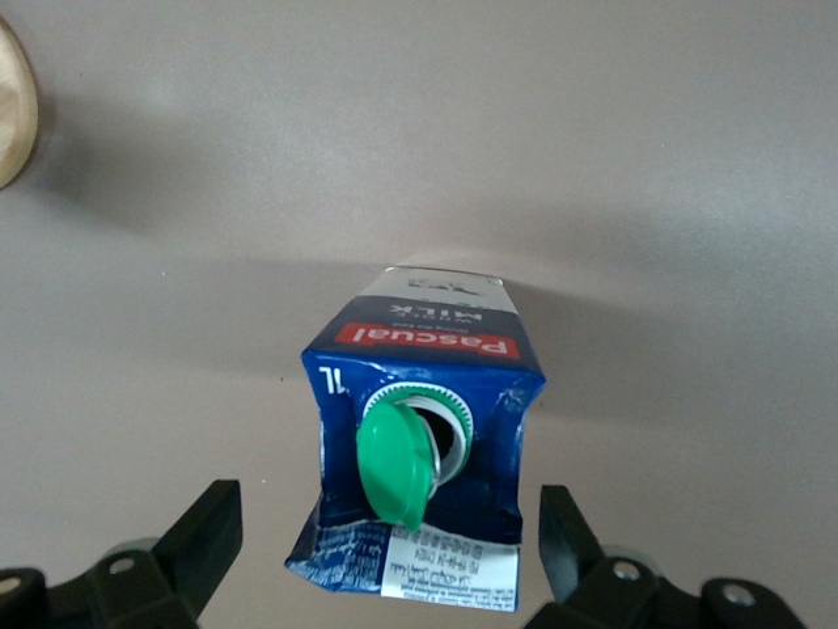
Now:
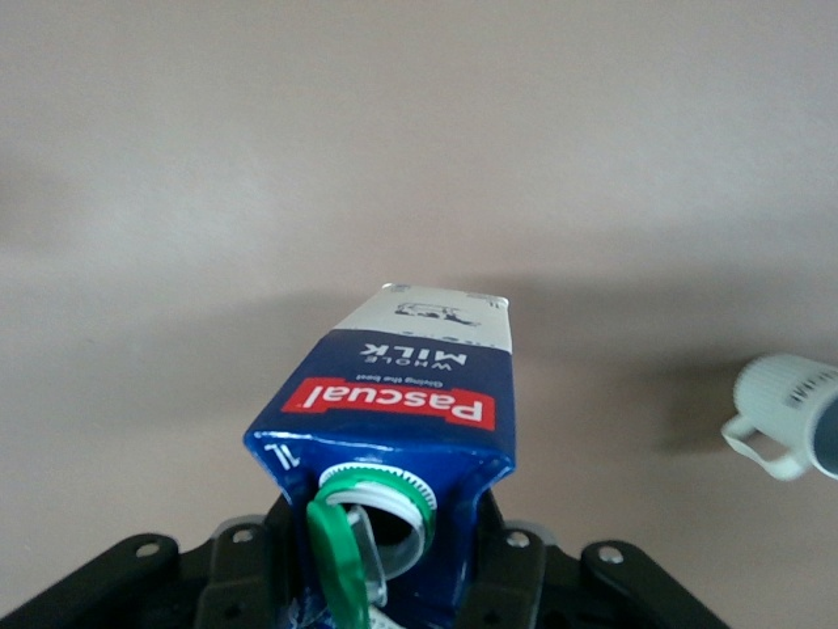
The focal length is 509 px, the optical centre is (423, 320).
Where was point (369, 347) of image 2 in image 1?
moved
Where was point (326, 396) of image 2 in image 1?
moved
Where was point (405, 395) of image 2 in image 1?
moved
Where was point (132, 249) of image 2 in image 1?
[371, 275]
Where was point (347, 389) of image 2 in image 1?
moved
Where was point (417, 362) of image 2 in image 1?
moved
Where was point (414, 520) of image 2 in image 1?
moved
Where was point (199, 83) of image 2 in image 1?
[531, 69]
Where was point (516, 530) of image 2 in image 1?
on the gripper
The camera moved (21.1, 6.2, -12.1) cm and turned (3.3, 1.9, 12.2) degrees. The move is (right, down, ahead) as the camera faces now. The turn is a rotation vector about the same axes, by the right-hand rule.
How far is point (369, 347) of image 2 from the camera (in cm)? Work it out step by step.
In image 1: it moved, so can't triangulate
Depth ≈ 16.7 cm
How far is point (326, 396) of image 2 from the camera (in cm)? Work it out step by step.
In image 1: it moved, so can't triangulate
Depth ≈ 13.3 cm
